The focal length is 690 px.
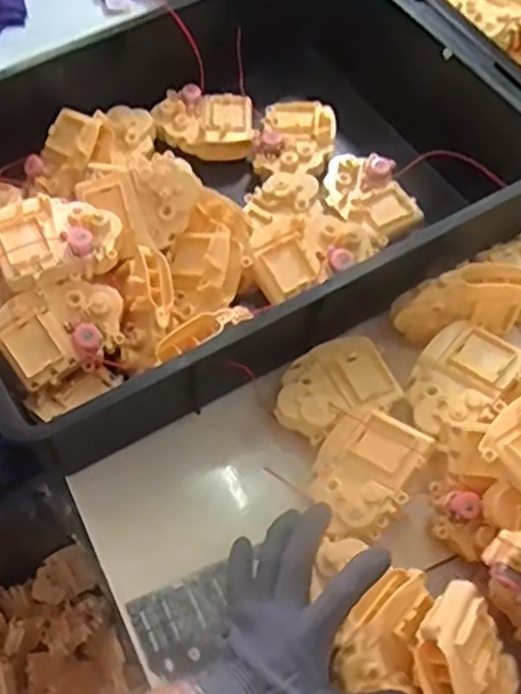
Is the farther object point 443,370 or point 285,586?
point 443,370

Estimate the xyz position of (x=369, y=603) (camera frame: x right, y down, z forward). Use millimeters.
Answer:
(70, 166, 440)

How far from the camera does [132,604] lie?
18.62 inches

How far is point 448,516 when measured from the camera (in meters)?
0.497

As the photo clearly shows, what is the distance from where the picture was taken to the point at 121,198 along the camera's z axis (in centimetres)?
57.4

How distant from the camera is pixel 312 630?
0.397m

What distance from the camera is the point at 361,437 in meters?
0.523

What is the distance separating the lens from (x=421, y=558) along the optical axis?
1.699 ft

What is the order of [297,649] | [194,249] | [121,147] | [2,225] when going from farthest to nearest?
[121,147], [194,249], [2,225], [297,649]

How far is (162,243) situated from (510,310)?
282 mm

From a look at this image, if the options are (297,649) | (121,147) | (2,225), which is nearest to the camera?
(297,649)

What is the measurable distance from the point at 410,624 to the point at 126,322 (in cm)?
30.0

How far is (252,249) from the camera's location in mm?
569

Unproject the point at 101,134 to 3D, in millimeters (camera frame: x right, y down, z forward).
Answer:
(-143, -187, 635)

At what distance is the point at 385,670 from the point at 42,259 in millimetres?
370

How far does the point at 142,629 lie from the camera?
46.7 centimetres

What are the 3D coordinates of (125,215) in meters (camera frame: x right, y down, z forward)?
(-0.109, -0.103, 0.560)

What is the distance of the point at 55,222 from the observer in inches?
20.99

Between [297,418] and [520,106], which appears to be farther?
[520,106]

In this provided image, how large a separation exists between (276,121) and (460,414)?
345mm

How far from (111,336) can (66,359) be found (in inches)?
1.53

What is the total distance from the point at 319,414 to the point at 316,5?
460mm
